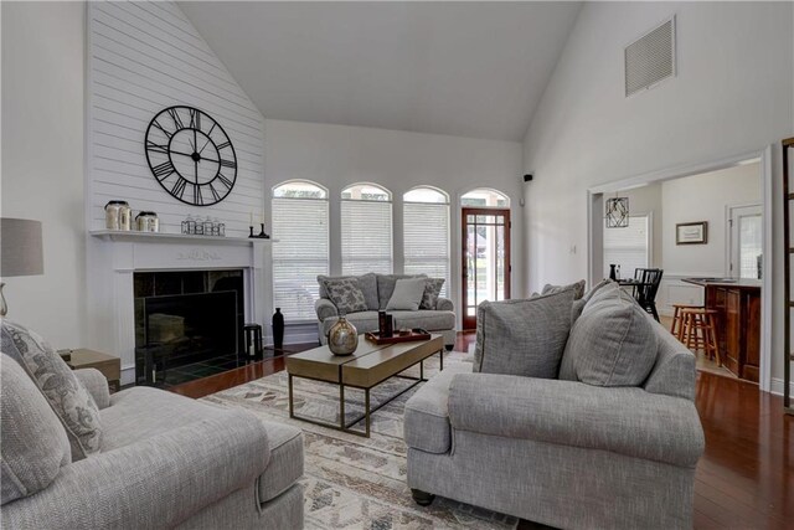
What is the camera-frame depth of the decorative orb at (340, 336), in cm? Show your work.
Opposite edges: (342, 315), (342, 356)
Physical size parallel to the image plane ≈ 30.2 cm
Size in pixels = 356 - 315 = 41 px
Focal length ≈ 390 px
Depth = focal length · physical size / size in pixels = 390 · 30.2 / 41 = 287.3 cm
